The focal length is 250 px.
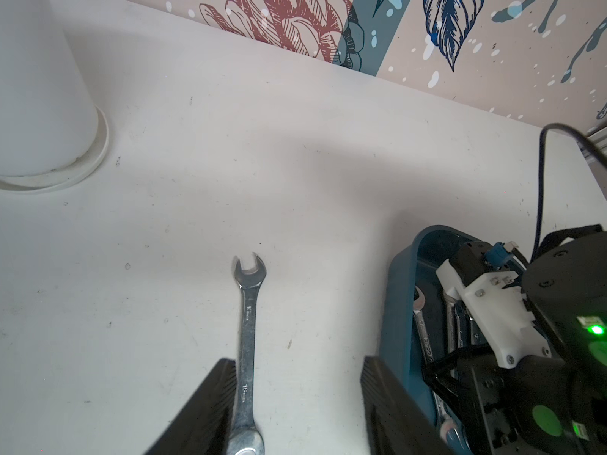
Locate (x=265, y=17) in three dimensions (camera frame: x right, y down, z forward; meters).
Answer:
(-0.060, -0.307, 0.391)

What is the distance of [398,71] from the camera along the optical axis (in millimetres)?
464

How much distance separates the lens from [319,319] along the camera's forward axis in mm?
272

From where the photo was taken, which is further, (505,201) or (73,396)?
(505,201)

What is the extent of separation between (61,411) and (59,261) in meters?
0.113

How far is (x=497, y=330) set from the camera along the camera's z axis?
0.653 feet

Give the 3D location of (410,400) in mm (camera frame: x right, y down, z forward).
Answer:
(30, 45, 72)

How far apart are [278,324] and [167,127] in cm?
25.2

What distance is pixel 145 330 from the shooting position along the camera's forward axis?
225mm

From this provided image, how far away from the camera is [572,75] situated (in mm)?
491

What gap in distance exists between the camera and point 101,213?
0.820 feet

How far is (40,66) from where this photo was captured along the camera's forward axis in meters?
0.170

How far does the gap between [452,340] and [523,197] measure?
31.7 cm

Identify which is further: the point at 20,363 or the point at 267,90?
the point at 267,90

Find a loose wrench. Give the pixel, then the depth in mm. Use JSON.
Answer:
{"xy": [247, 327], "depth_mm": 248}

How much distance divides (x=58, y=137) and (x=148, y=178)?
0.077 meters

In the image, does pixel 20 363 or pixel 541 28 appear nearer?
pixel 20 363

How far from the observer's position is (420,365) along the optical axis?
0.924ft
